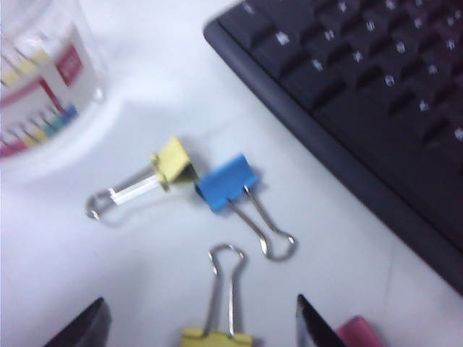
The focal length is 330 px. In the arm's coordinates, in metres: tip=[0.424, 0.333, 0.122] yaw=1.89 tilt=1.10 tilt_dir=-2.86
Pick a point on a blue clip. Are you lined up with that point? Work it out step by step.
Blue clip: pixel (228, 181)
Going straight down, the gripper lands at: (205, 317)
Gap right in the picture: about 0.006 m
Gap up in the picture: about 0.054 m
Picture right, in the arm's axes = (cos(yaw), sin(yaw)) = (cos(1.89), sin(1.89)) = (-0.314, 0.949)
Picture up, in the arm's axes = (-sin(yaw), cos(yaw)) = (-0.949, -0.314)
Move = gap right * picture right + gap up * picture up = 0.006 * (-0.314, 0.949) + 0.054 * (-0.949, -0.314) = (-0.053, -0.011) m
New position = tip + move = (0.424, 0.333) + (-0.053, -0.011) = (0.371, 0.322) m
Distance to move = sqrt((-0.053)^2 + (-0.011)^2) = 0.054 m
Lined up (within 0.02 m)? 0.054 >= 0.02, so no
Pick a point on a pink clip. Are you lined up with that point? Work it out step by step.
Pink clip: pixel (359, 332)
Going straight down, the gripper lands at: (205, 317)
Gap right in the picture: about 0.054 m
Gap up in the picture: about -0.004 m
Picture right, in the arm's axes = (cos(yaw), sin(yaw)) = (cos(1.89), sin(1.89)) = (-0.314, 0.949)
Picture up, in the arm's axes = (-sin(yaw), cos(yaw)) = (-0.949, -0.314)
Move = gap right * picture right + gap up * picture up = 0.054 * (-0.314, 0.949) + (-0.004) * (-0.949, -0.314) = (-0.013, 0.053) m
New position = tip + move = (0.424, 0.333) + (-0.013, 0.053) = (0.411, 0.386) m
Distance to move = sqrt((-0.013)^2 + 0.053^2) = 0.055 m
Lined up (within 0.02 m)? 0.055 >= 0.02, so no
